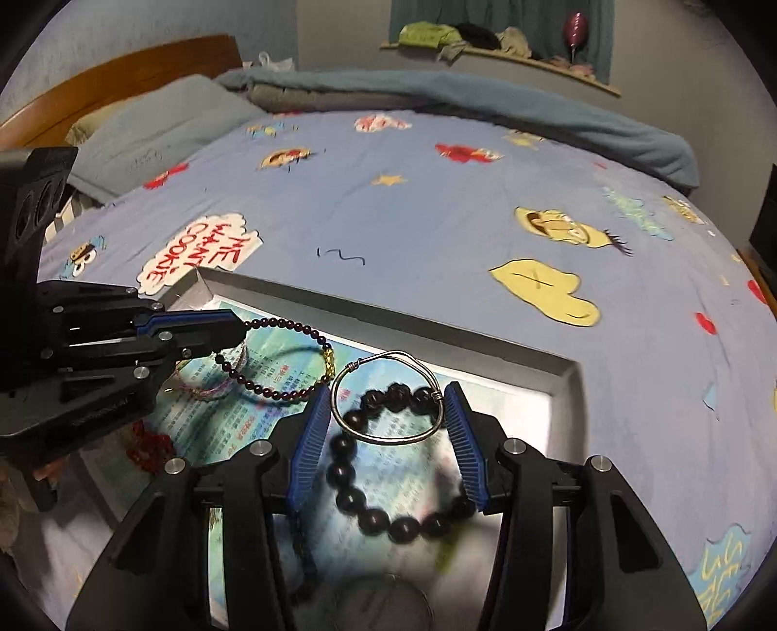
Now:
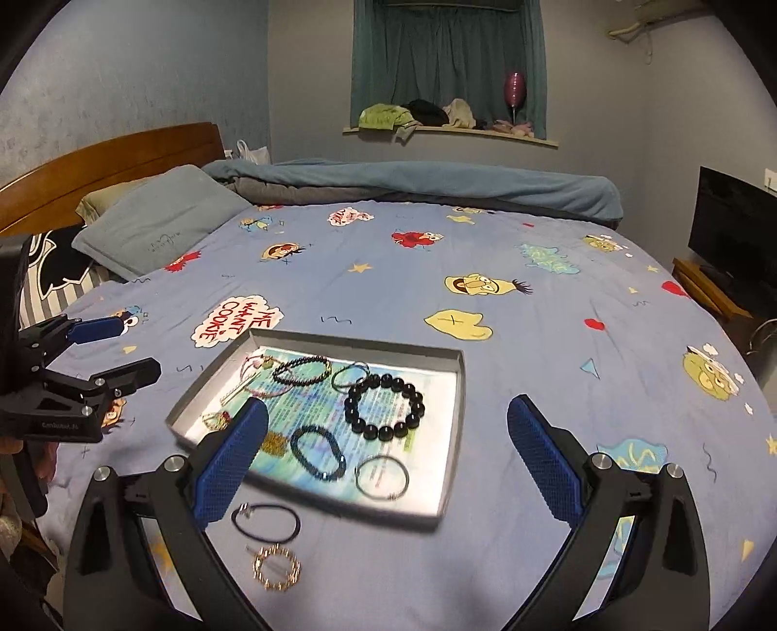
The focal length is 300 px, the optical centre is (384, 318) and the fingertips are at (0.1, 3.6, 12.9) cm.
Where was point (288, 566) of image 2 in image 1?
out of view
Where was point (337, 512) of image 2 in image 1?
out of view
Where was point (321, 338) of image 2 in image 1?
[311, 296]
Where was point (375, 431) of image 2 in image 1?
[383, 523]
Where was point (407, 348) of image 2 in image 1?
[468, 339]
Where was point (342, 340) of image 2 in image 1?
[349, 306]
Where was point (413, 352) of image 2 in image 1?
[477, 347]
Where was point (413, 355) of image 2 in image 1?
[477, 353]
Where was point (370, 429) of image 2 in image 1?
[373, 518]
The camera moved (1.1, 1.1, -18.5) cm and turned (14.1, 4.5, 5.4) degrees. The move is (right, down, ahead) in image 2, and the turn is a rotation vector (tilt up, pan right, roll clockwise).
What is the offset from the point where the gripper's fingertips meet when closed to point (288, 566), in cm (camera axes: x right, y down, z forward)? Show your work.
Match in image 1: out of view, so can't triangulate
Depth: about 16.1 cm
Right of the camera: about -7.4 cm
Down from the camera: about 19.1 cm
Offset = (right, down, depth) - fingertips = (-7.4, 19.1, 16.1) - (0.1, 3.6, 12.9) = (-7.5, 15.5, 3.2) cm
Between the fingers? no
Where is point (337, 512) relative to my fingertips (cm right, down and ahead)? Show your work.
Match in image 1: out of view, so can't triangulate
Depth: about 20.6 cm
Right of the camera: about -3.9 cm
Down from the camera: about 16.0 cm
Offset = (right, down, depth) - fingertips = (-3.9, 16.0, 20.6) - (0.1, 3.6, 12.9) = (-4.0, 12.4, 7.7) cm
Between the fingers? no
